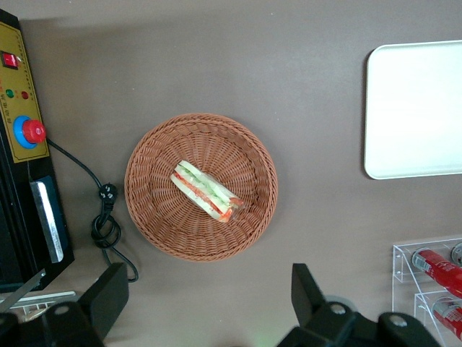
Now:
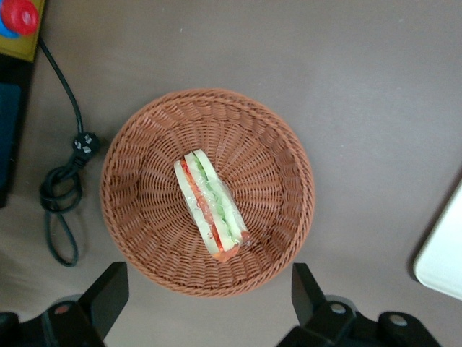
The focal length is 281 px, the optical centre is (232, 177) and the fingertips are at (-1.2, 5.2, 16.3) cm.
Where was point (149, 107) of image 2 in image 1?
[137, 148]
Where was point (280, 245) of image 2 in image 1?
[265, 197]
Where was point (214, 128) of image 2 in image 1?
[185, 142]
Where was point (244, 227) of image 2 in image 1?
[233, 195]
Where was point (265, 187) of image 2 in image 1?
[237, 164]
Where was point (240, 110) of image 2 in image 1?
[195, 123]
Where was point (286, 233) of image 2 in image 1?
[265, 187]
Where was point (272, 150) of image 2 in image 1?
[229, 138]
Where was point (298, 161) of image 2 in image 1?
[247, 138]
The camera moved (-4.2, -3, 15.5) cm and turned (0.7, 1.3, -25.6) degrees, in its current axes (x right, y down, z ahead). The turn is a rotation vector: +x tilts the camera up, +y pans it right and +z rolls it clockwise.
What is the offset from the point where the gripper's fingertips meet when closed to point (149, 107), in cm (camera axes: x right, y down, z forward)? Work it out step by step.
Match in image 1: (137, 148)
Lens distortion: small
Without the rotation = (137, 148) rotated by (-0.7, -1.3, 25.6) degrees = (152, 111)
Shift in y = 111 − 107 = 4 px, too small to triangulate
Depth by eye ≈ 35.9 cm
Right of the camera = (x − centre x) × depth / focal length = (149 − 232) × 35.9 / 281 = -10.6 cm
Down from the camera = (y − centre y) × depth / focal length = (107 − 177) × 35.9 / 281 = -8.9 cm
From the fingertips = (right, down, depth) − fingertips = (-10.6, -8.9, 35.9) − (-1.2, 5.2, 16.3) = (-9.4, -14.1, 19.6) cm
Between the fingers? no
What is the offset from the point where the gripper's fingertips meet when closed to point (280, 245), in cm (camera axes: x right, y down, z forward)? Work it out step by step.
Match in image 1: (265, 197)
Lens distortion: small
Without the rotation = (265, 197) rotated by (-0.7, -1.3, 25.6) degrees = (246, 211)
Shift in x = 246 − 280 = -34 px
Pixels from centre = 246 − 232 = 14 px
Depth = (focal length × move right − pixels from centre × move ahead) / shift = (281 × (-4.2) − 14 × 15.5) / (-34) = (-1180.2 − 217) / (-34) = -1397.2 / (-34) = 41.1 cm
Right of the camera = (x − centre x) × depth / focal length = (280 − 232) × 41.1 / 281 = 7.0 cm
Down from the camera = (y − centre y) × depth / focal length = (245 − 177) × 41.1 / 281 = 9.9 cm
From the fingertips = (right, down, depth) − fingertips = (7.0, 9.9, 41.1) − (-1.2, 5.2, 16.3) = (8.2, 4.7, 24.8) cm
Between the fingers? no
